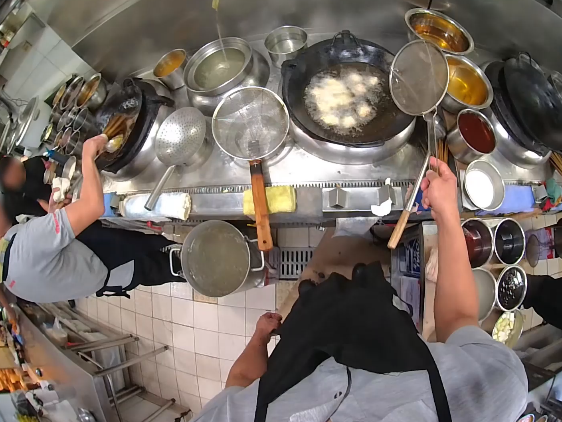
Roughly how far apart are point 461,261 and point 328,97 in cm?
64.8

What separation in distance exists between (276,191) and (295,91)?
33.6 centimetres

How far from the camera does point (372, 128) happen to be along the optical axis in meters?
0.708

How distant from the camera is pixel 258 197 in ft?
2.443

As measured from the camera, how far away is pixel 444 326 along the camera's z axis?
0.342 metres

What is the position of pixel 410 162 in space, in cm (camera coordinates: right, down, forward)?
(46.2, -17.1, 77.8)

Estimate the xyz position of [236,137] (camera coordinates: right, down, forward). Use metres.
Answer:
(-0.171, -0.273, 0.889)

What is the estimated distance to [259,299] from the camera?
146.8cm

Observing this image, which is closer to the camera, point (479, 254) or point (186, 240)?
point (479, 254)

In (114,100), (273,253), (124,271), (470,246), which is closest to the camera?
(470,246)

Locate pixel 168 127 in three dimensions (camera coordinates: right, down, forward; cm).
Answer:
(-48.7, -34.8, 92.6)

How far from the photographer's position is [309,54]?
2.529ft

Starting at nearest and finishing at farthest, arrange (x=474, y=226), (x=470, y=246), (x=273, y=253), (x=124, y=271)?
(x=474, y=226) → (x=470, y=246) → (x=124, y=271) → (x=273, y=253)

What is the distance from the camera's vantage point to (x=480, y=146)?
572 millimetres

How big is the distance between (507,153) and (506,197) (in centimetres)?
20.5

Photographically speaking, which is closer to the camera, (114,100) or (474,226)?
(474,226)

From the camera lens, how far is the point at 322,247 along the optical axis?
4.821 ft

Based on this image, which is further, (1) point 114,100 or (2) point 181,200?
(1) point 114,100

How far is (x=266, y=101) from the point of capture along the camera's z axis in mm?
846

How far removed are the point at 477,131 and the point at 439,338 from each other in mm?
660

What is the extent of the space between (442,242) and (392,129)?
1.451 feet

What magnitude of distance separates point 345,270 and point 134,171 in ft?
4.088

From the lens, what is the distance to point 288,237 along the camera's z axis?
4.898ft
